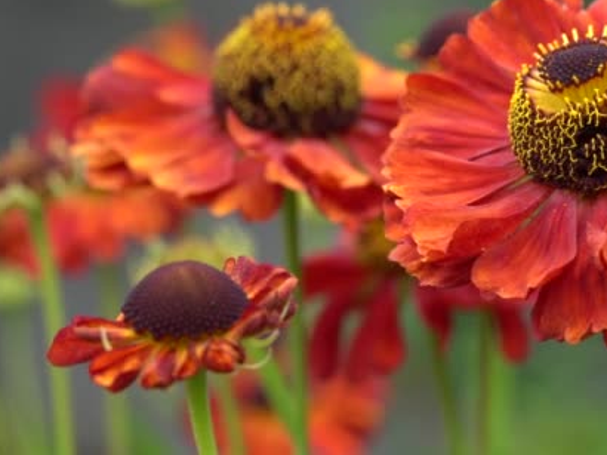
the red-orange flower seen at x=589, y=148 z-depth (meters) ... 0.30
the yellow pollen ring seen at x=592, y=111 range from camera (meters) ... 0.30
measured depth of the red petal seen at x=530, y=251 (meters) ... 0.29
